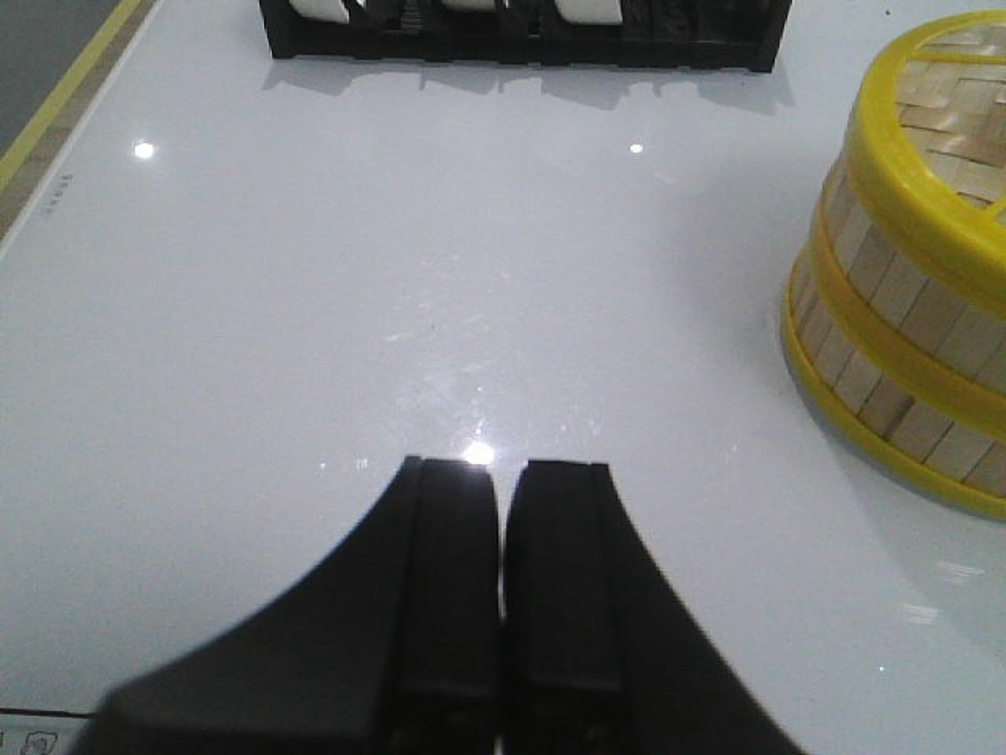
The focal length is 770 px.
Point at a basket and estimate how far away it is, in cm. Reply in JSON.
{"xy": [896, 294], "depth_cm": 33.6}
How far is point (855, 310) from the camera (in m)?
0.36
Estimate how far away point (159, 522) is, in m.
0.37
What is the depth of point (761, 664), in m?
0.33
